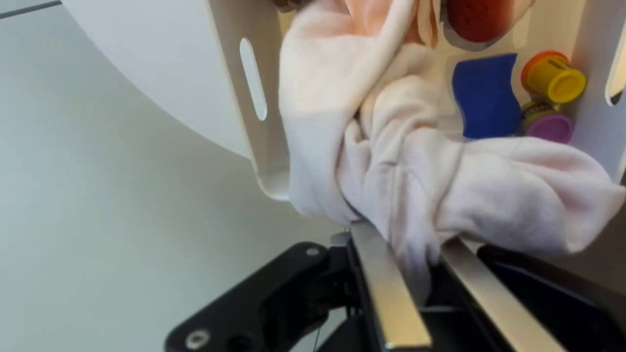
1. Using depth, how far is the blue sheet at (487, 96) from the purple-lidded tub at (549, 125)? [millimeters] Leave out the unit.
81
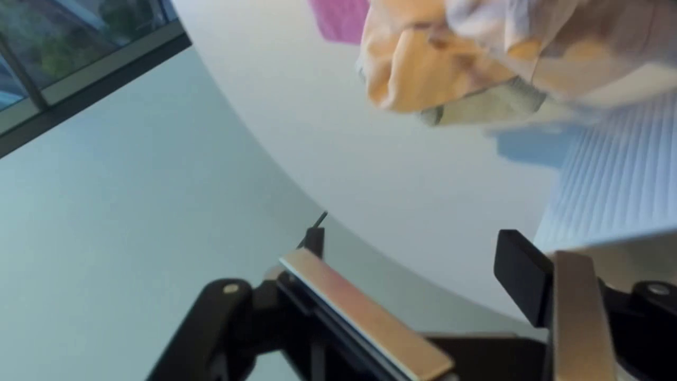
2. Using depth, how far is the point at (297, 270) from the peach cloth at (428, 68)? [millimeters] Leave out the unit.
167
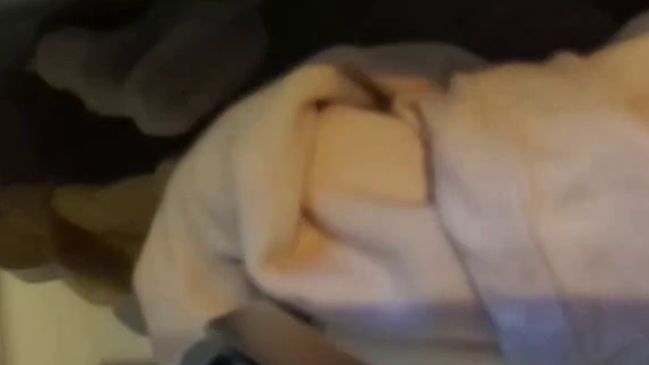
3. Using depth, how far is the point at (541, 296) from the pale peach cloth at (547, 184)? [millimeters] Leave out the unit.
16
